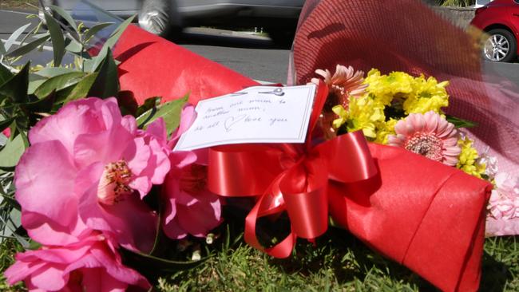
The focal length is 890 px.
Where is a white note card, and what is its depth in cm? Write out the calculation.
Position in the image: (251, 118)
Opposite edges: (181, 136), (312, 104)
Span in pixels = √((312 - 181)² + (136 - 104)²) = 135 px
Actual span ≈ 11.2 cm
Distance = focal length × actual span / span in pixels = 890 × 11.2 / 135 = 73.8 cm
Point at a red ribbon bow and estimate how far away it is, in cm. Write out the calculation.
Position in the image: (290, 178)
Opposite edges: (211, 191), (370, 155)
Span in pixels = √((370 - 211)² + (191 - 155)²) = 163 px
Actual span ≈ 13.5 cm
Distance = focal length × actual span / span in pixels = 890 × 13.5 / 163 = 73.7 cm
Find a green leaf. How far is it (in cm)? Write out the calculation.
Position in the image: (156, 262)
Opposite edges: (124, 259), (204, 262)
Span in pixels = √((204 - 124)² + (262 - 259)²) = 80 px
Actual span ≈ 6.7 cm
Distance = focal length × actual span / span in pixels = 890 × 6.7 / 80 = 74.5 cm
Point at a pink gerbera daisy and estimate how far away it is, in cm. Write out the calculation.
Position in the image: (428, 137)
Opposite edges: (394, 126), (461, 148)
Span in pixels = √((461 - 394)² + (148 - 126)²) = 71 px
Actual span ≈ 6.4 cm
Distance = focal length × actual span / span in pixels = 890 × 6.4 / 71 = 80.2 cm
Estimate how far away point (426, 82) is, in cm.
86.0
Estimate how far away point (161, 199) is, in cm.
74.8
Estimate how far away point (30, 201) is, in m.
0.678
